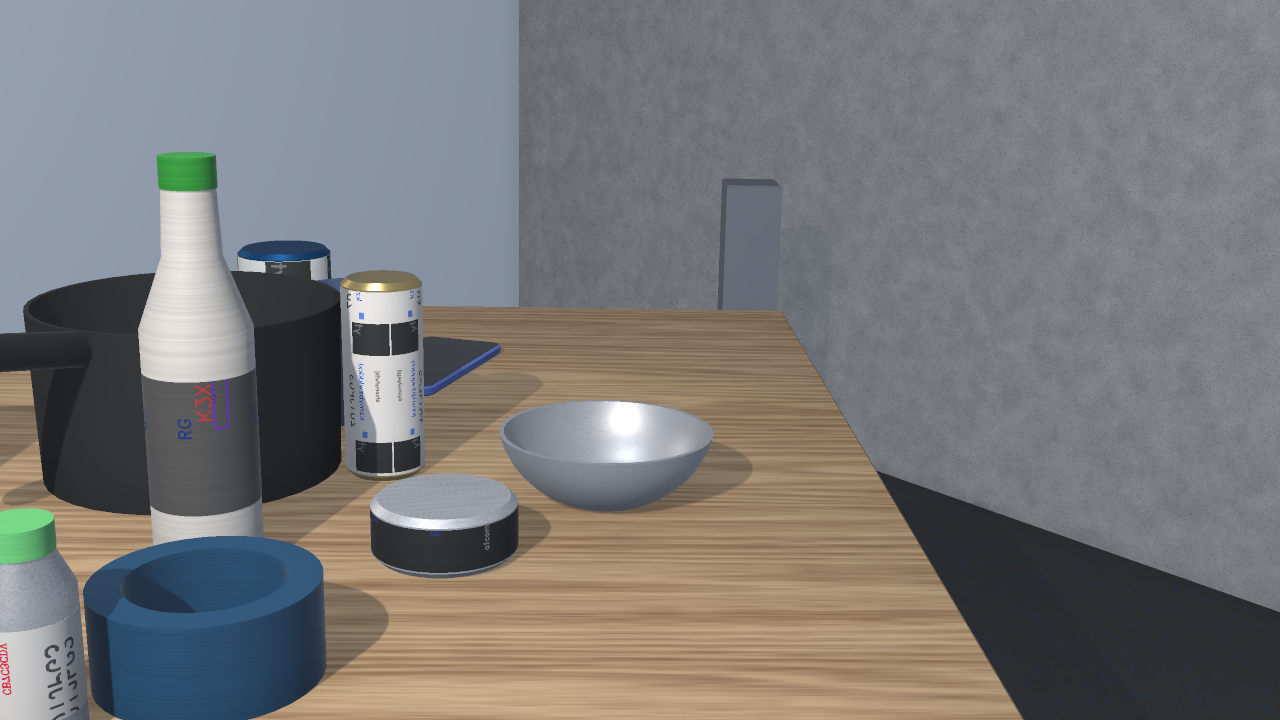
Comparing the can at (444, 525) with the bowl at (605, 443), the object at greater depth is the bowl.
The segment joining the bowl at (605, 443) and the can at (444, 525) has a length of 21 centimetres.
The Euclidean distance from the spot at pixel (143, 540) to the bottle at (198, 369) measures 15 centimetres.
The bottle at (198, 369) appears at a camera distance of 75 centimetres.
